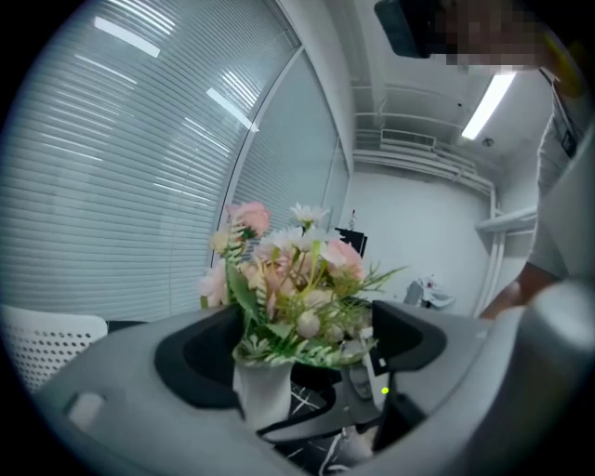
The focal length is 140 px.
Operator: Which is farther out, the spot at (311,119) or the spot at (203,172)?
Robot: The spot at (311,119)
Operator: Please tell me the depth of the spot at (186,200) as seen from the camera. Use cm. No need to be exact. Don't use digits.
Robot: Forty-one centimetres
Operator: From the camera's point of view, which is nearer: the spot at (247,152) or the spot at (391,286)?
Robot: The spot at (247,152)
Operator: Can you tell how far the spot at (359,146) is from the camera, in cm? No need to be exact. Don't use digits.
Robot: Two hundred thirty-nine centimetres
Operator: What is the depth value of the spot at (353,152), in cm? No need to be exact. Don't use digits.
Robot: Two hundred twenty-nine centimetres
